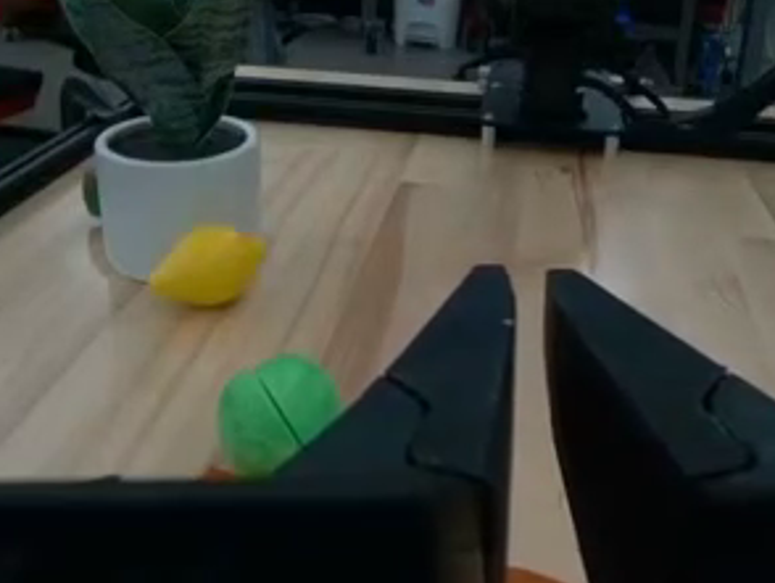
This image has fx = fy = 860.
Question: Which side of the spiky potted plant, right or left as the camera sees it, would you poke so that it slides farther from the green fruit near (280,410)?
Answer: right

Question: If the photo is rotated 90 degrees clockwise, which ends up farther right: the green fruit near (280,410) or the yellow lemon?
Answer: the yellow lemon

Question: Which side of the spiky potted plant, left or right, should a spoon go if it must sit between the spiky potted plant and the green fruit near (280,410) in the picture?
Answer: right

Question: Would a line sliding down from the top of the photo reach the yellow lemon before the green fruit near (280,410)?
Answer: yes

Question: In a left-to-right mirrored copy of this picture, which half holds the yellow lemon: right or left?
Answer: right

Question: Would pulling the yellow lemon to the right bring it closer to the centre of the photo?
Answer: yes

